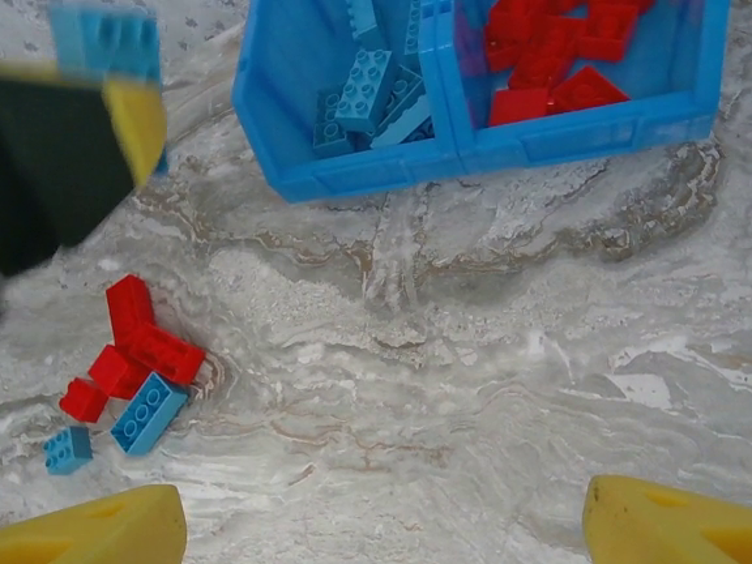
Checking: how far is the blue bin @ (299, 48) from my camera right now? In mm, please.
436mm.
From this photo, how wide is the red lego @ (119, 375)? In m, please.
0.046m.
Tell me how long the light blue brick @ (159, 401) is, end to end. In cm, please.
7.0cm.
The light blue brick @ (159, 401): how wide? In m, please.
0.039m.
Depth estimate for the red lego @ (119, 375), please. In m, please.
0.431m.
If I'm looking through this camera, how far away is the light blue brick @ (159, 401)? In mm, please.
420mm.
